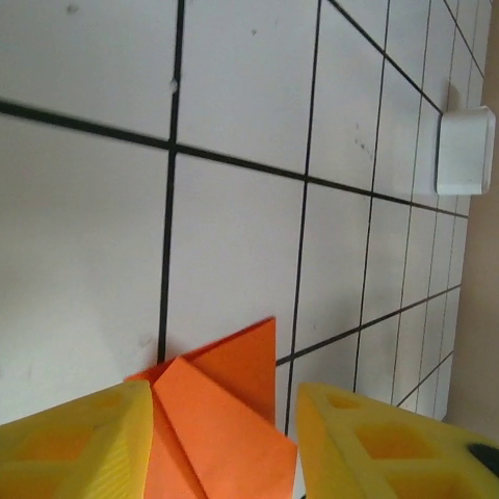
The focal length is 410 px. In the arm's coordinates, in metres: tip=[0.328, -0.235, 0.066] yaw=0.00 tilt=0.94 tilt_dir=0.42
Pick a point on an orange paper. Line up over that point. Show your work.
Orange paper: at (219, 447)
Going straight down, the gripper lands at: (83, 347)
Offset right in the image ≈ 0.064 m
Offset up in the image ≈ -0.064 m
Image right, in the arm's axes = (cos(yaw), sin(yaw)) = (cos(0.00), sin(0.00)) = (1.000, 0.000)
Image up, in the arm's axes = (-sin(yaw), cos(yaw)) = (0.000, 1.000)
Move = offset right × image right + offset up × image up = 0.064 × (1.000, 0.000) + (-0.064) × (0.000, 1.000) = (0.064, -0.064) m
Goal = tip + move = (0.328, -0.235) + (0.064, -0.064) = (0.392, -0.299) m
Distance to move = √(0.064² + (-0.064)²) = 0.091 m
Lined up to begin with (within 0.02 m)? 0.091 ≥ 0.02, so no
